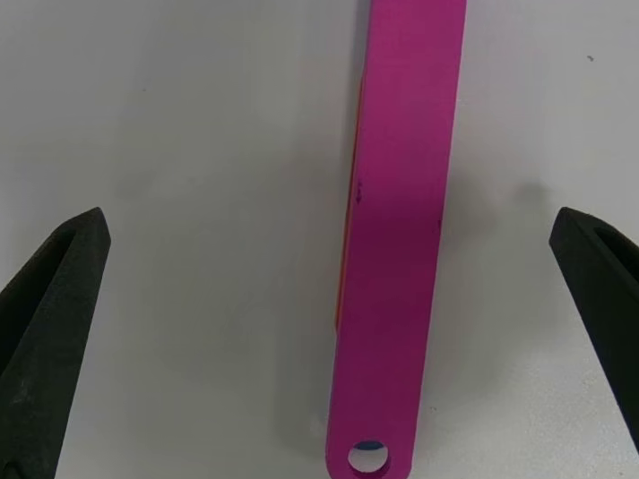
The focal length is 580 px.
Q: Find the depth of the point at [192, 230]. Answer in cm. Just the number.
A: 13.9
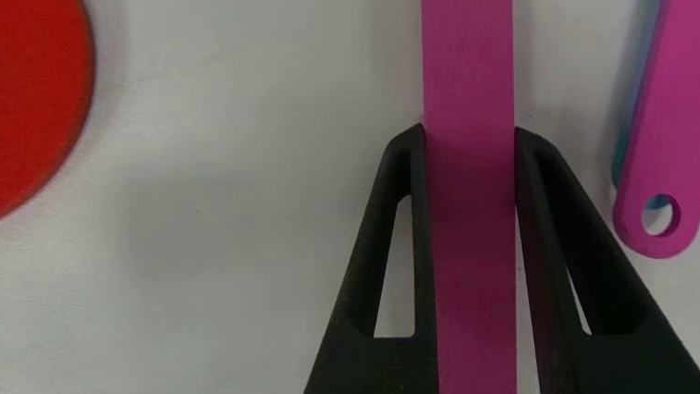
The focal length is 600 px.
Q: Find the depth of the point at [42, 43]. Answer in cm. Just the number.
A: 11.2
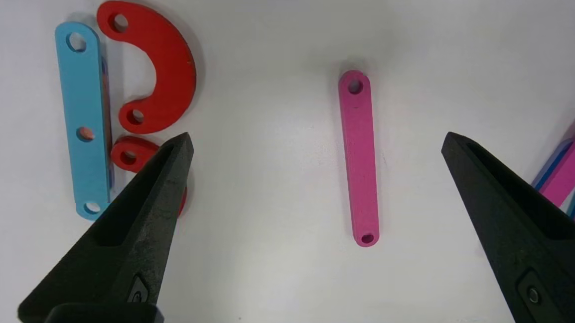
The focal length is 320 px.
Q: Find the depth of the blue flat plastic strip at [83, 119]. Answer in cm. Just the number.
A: 18.2
